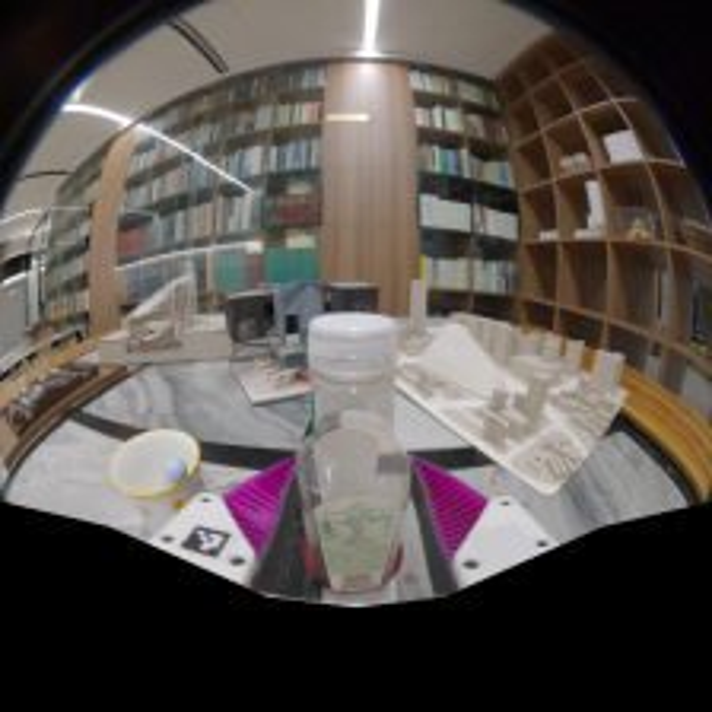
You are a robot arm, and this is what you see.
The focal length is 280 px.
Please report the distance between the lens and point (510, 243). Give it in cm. About 210.2cm.
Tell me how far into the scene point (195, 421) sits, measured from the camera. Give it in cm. About 41.3cm.
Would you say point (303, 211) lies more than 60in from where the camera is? Yep.
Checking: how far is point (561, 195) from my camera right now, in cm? About 131.0cm.
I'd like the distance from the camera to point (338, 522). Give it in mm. About 123mm.
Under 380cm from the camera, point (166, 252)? Yep.
